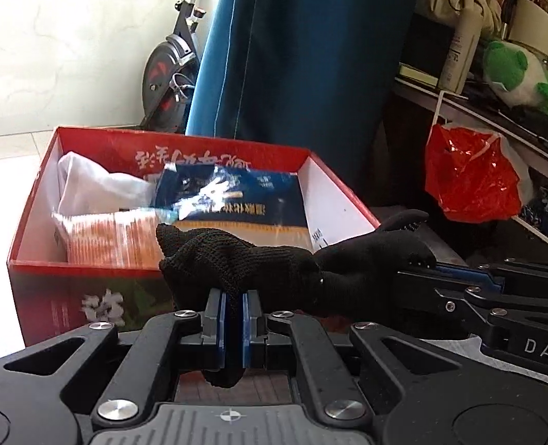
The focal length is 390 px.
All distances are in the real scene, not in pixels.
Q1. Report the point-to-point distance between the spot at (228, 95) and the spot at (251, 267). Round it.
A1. 41 cm

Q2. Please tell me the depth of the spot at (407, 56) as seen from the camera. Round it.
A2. 67 cm

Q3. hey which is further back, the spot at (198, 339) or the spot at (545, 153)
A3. The spot at (545, 153)

